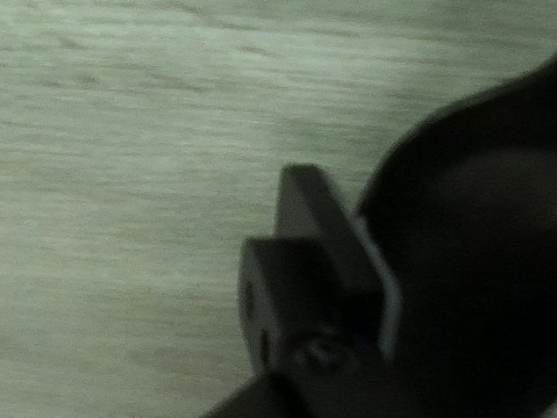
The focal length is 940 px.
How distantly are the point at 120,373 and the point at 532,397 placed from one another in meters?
0.15

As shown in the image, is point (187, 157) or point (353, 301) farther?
point (187, 157)

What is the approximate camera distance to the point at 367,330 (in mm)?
126

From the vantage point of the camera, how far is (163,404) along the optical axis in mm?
290

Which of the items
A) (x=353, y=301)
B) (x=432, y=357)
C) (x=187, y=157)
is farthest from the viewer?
(x=187, y=157)

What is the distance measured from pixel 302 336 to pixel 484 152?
0.121ft

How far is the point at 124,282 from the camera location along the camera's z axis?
0.786ft

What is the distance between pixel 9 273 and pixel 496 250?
0.447 ft

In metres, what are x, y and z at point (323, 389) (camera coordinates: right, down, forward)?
(0.005, 0.021, 0.113)

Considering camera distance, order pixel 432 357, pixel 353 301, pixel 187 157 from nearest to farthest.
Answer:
1. pixel 353 301
2. pixel 432 357
3. pixel 187 157

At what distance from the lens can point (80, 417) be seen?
295mm

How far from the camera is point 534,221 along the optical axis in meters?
0.14

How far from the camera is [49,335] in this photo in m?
0.26

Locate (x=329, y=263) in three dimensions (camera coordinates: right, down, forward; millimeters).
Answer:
(6, 8, 133)

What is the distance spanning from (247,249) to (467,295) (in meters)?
0.03

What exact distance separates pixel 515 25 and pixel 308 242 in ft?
0.22

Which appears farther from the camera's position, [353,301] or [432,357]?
[432,357]

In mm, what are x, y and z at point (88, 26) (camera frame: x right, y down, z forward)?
(-36, -35, 176)

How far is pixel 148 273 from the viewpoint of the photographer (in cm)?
23.7

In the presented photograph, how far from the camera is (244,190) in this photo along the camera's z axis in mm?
216

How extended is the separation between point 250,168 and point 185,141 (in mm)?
16

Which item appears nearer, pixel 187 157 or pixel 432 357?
pixel 432 357

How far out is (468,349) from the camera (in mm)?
147
